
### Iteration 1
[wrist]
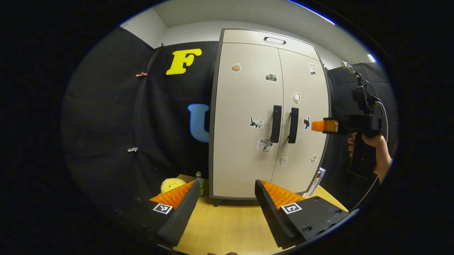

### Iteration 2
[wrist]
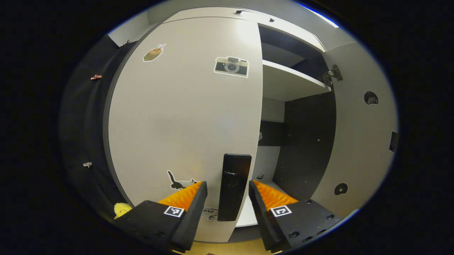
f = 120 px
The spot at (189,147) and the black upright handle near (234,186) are 8 cm apart.
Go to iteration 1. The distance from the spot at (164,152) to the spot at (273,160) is 82 cm.
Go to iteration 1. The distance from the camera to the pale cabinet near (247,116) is 40 cm.
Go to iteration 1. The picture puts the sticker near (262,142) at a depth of 41 cm.
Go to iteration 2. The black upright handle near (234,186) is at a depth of 11 cm.
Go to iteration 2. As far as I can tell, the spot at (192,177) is 14 cm from the camera.
